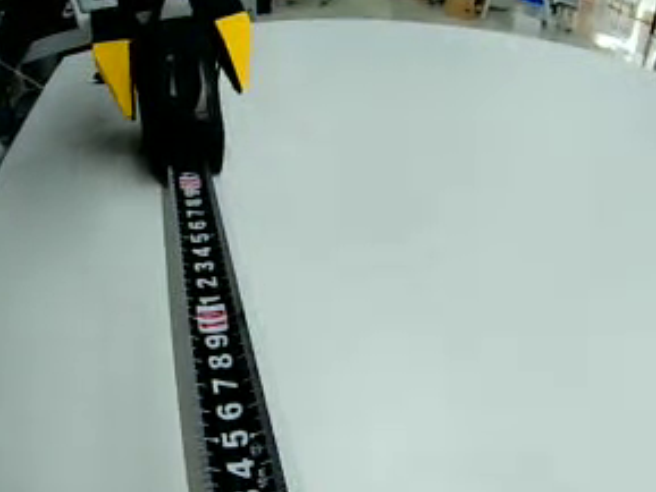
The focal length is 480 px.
Measured from the camera, is the tape blade located at (221, 416) farther than the surface at (278, 338)?
Nope.
Please give distance of the surface at (76, 257) from the surface at (423, 461).
About 6.9 inches.
how much deeper in the frame is the surface at (382, 94) than the surface at (76, 257)
About 6.2 inches.
what depth is the surface at (76, 350) at
About 6.5 inches.
Does the surface at (423, 461) lie farther from the camera than the surface at (194, 320)?
Nope.
Compute the norm of the vector from the surface at (76, 350) to the tape blade located at (221, 416).
About 2.8 inches.
What's the z-distance of the surface at (150, 361) from the camera?
About 6.5 inches.
